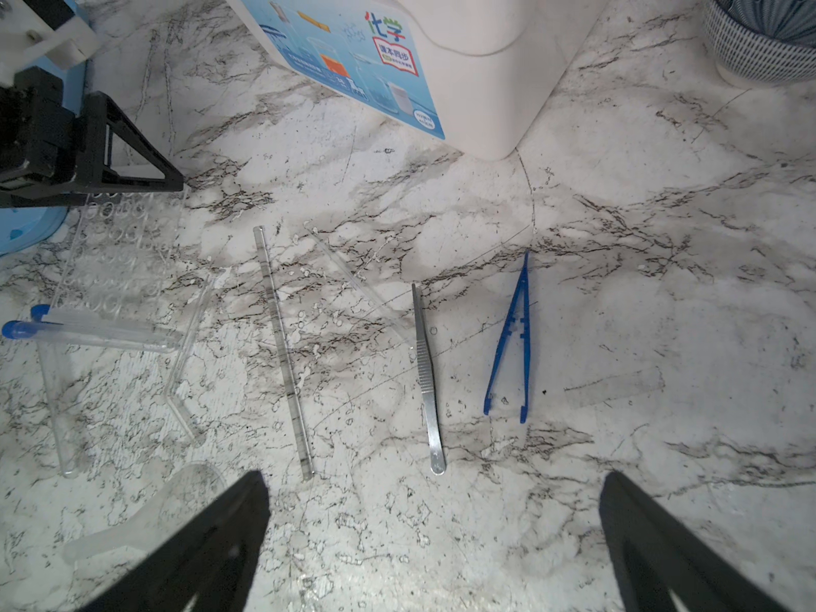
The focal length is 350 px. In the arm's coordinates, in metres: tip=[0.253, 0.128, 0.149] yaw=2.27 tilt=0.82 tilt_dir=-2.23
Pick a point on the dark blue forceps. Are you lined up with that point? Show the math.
Dark blue forceps: at (526, 351)
Where the gripper would land if it went straight down: (477, 451)
Offset right in the image ≈ 0.035 m
Offset up in the image ≈ 0.058 m
Image right, in the arm's axes = (cos(yaw), sin(yaw)) = (cos(2.27), sin(2.27)) = (-0.644, 0.765)
Image up, in the arm's axes = (-sin(yaw), cos(yaw)) = (-0.765, -0.644)
Move = offset right × image right + offset up × image up = 0.035 × (-0.644, 0.765) + 0.058 × (-0.765, -0.644) = (-0.067, -0.011) m
Goal = tip + move = (0.253, 0.128) + (-0.067, -0.011) = (0.186, 0.117) m
Length of the move = √((-0.067)² + (-0.011)²) = 0.068 m
Lined up (within 0.02 m)? 0.068 ≥ 0.02, so no
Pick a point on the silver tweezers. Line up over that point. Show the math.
Silver tweezers: at (428, 378)
Where the gripper would land if it went straight down: (477, 451)
Offset right in the image ≈ -0.031 m
Offset up in the image ≈ 0.043 m
Image right, in the arm's axes = (cos(yaw), sin(yaw)) = (cos(2.27), sin(2.27)) = (-0.644, 0.765)
Image up, in the arm's axes = (-sin(yaw), cos(yaw)) = (-0.765, -0.644)
Move = offset right × image right + offset up × image up = -0.031 × (-0.644, 0.765) + 0.043 × (-0.765, -0.644) = (-0.013, -0.051) m
Goal = tip + move = (0.253, 0.128) + (-0.013, -0.051) = (0.240, 0.077) m
Length of the move = √((-0.013)² + (-0.051)²) = 0.053 m
Lined up to begin with (within 0.02 m)? 0.053 ≥ 0.02, so no
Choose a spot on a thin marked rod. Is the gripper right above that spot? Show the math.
Thin marked rod: at (283, 352)
Where the gripper would land if it went straight down: (477, 451)
Offset right in the image ≈ -0.147 m
Offset up in the image ≈ 0.065 m
Image right, in the arm's axes = (cos(yaw), sin(yaw)) = (cos(2.27), sin(2.27)) = (-0.644, 0.765)
Image up, in the arm's axes = (-sin(yaw), cos(yaw)) = (-0.765, -0.644)
Move = offset right × image right + offset up × image up = -0.147 × (-0.644, 0.765) + 0.065 × (-0.765, -0.644) = (0.045, -0.154) m
Goal = tip + move = (0.253, 0.128) + (0.045, -0.154) = (0.298, -0.026) m
Length of the move = √(0.045² + (-0.154)²) = 0.160 m
Lined up (within 0.02 m)? 0.160 ≥ 0.02, so no
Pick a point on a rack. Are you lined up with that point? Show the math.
Rack: at (111, 251)
Where the gripper would land if it went straight down: (477, 451)
Offset right in the image ≈ -0.350 m
Offset up in the image ≈ 0.166 m
Image right, in the arm's axes = (cos(yaw), sin(yaw)) = (cos(2.27), sin(2.27)) = (-0.644, 0.765)
Image up, in the arm's axes = (-sin(yaw), cos(yaw)) = (-0.765, -0.644)
Move = offset right × image right + offset up × image up = -0.350 × (-0.644, 0.765) + 0.166 × (-0.765, -0.644) = (0.098, -0.375) m
Goal = tip + move = (0.253, 0.128) + (0.098, -0.375) = (0.351, -0.247) m
Length of the move = √(0.098² + (-0.375)²) = 0.388 m
Lined up (within 0.02 m)? 0.388 ≥ 0.02, so no
